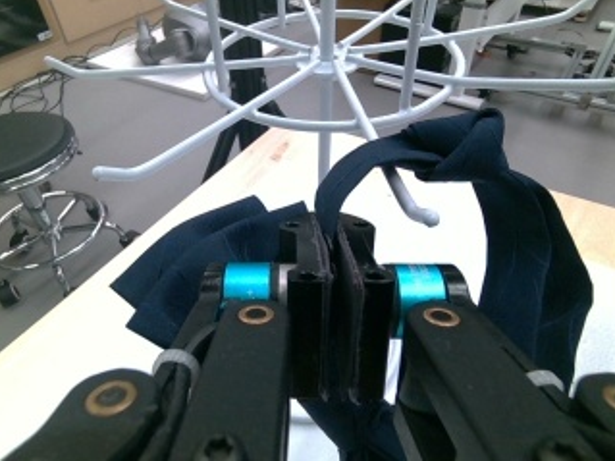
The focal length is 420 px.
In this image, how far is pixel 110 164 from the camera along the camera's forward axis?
1.600 metres

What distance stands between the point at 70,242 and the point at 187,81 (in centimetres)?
112.5

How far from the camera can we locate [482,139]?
0.346ft

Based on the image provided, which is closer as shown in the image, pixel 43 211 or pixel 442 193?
pixel 442 193

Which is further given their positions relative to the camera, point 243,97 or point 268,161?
point 243,97

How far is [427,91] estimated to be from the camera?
1.933m

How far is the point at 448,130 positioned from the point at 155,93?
217.4 centimetres

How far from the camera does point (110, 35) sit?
8.192 ft

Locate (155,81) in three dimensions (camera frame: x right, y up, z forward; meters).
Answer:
(-0.778, 0.757, 2.084)

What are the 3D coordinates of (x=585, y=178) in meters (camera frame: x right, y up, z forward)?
(0.951, 0.179, 1.484)

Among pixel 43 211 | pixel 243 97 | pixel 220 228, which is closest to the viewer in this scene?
pixel 220 228

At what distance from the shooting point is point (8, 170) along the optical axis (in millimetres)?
850

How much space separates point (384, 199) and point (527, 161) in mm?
1366

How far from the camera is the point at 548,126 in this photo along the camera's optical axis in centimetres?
172.2

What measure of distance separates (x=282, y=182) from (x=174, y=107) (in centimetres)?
168.2

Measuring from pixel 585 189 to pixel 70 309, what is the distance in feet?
5.189

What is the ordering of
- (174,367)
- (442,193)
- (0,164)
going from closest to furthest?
(174,367) → (442,193) → (0,164)

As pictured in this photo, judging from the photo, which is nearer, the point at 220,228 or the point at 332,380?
the point at 332,380

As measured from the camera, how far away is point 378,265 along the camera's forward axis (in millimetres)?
87

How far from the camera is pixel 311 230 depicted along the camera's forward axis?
0.102 meters

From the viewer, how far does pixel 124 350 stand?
30.2 centimetres

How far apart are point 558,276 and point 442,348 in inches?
3.24

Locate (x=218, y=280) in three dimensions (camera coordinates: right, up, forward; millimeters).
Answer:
(-18, -10, 83)
